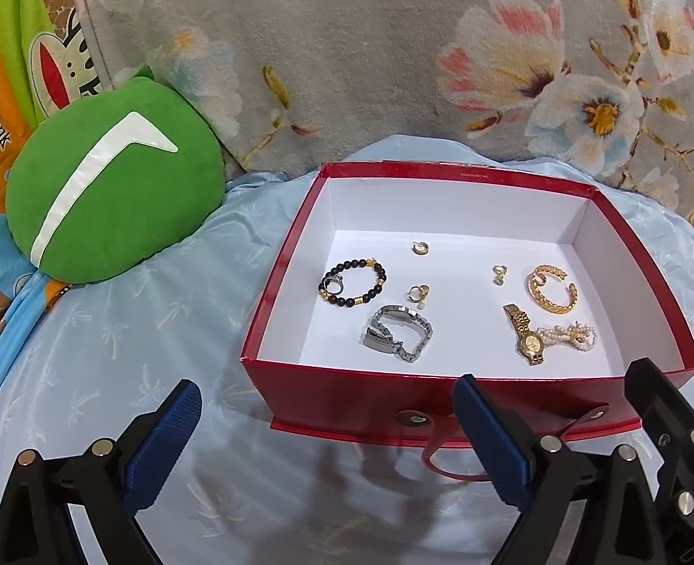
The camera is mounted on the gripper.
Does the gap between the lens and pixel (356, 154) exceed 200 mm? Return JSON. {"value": true}
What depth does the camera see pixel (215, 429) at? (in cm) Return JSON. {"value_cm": 21}
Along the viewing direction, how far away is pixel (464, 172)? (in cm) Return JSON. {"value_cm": 30}
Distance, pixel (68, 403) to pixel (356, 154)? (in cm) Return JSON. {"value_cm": 48}
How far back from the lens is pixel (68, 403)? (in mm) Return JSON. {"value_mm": 208}
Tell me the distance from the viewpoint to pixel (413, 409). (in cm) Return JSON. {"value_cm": 16}
